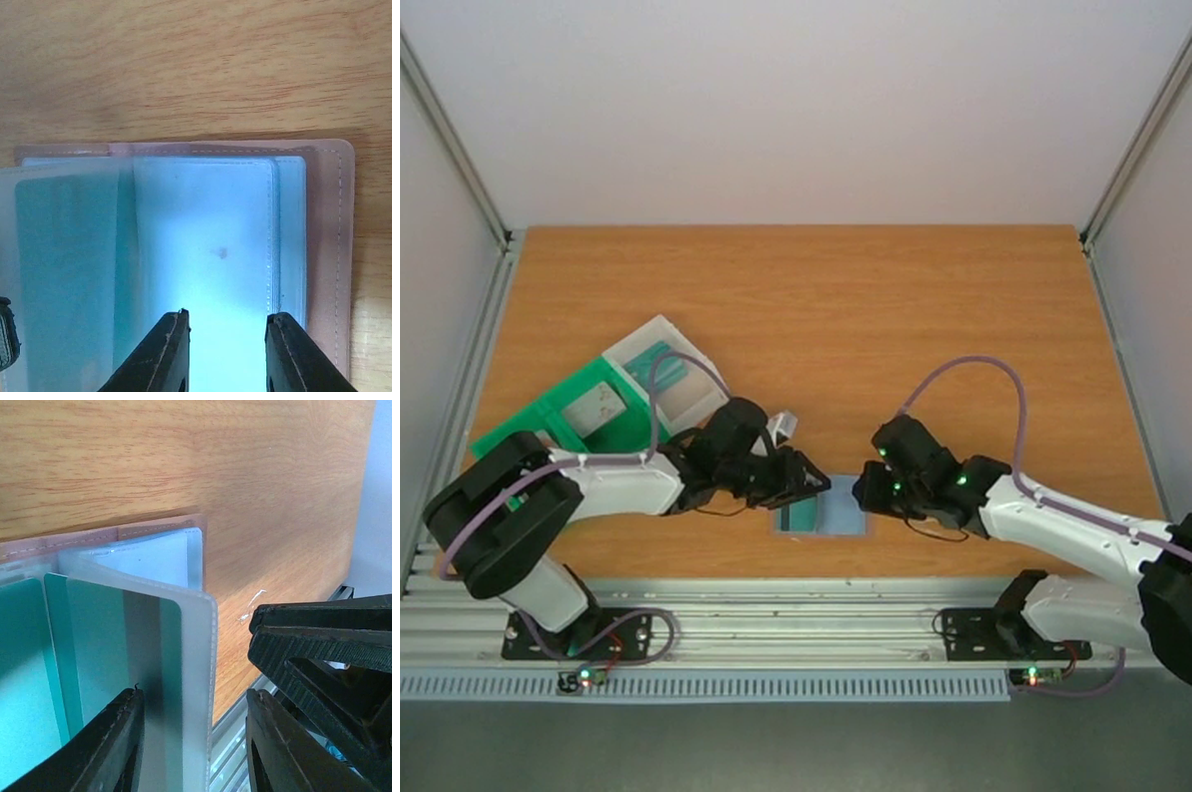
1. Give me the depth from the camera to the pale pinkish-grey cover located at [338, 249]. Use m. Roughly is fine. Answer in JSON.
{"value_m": 0.12}
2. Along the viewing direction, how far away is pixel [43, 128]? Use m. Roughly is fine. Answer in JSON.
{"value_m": 0.19}
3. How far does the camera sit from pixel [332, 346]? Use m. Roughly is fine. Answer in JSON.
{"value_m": 0.13}
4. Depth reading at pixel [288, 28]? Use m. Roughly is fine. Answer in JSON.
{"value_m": 0.13}
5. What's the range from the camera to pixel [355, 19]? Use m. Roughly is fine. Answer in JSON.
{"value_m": 0.11}
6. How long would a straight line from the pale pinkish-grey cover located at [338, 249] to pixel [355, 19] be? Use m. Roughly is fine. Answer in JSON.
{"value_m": 0.07}
